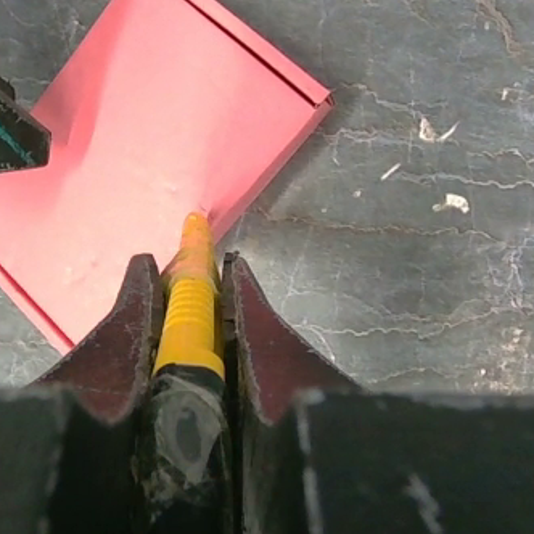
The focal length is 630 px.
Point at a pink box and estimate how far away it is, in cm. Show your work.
Location: (172, 115)
Opposite edges: (17, 305), (243, 25)
Apparent size = sqrt((243 - 17)^2 + (305 - 25)^2) = 360 px
Real size ≈ 12.7 cm
Distance = focal length * real size / apparent size = 630 * 12.7 / 360 = 22.2 cm
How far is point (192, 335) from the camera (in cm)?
9.6
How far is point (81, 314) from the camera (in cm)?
21.8
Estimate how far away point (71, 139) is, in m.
0.221
